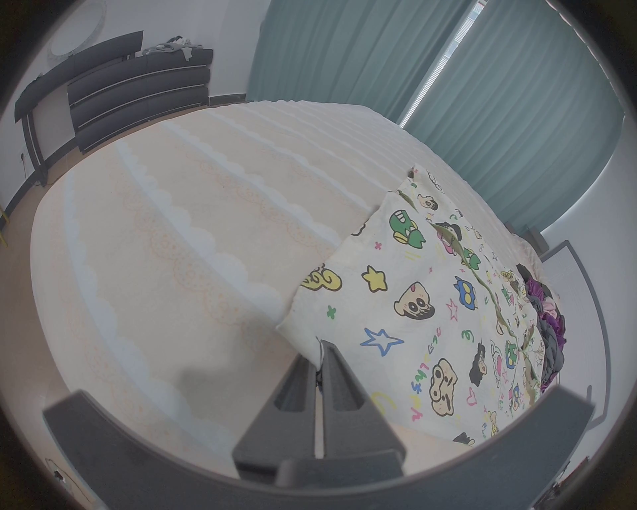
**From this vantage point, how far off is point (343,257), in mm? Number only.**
129

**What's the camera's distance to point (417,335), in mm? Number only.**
111

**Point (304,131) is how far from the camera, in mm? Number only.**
264

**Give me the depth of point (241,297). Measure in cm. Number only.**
9.4

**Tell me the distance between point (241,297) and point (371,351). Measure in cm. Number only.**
8.4

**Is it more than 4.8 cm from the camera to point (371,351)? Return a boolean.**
True

